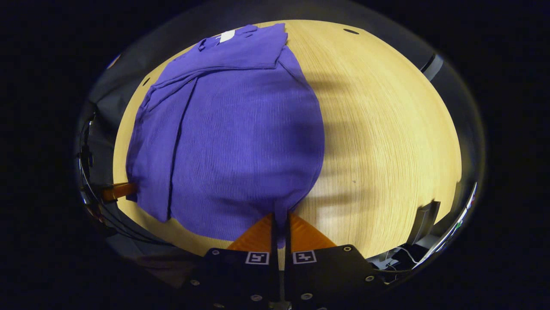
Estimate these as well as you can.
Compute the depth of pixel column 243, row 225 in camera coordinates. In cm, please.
13.4
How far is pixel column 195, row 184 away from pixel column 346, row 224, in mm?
184
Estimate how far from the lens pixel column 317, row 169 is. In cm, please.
13.6
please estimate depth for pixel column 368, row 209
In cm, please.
12.4
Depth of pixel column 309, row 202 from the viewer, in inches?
5.3
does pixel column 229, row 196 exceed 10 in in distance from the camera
No
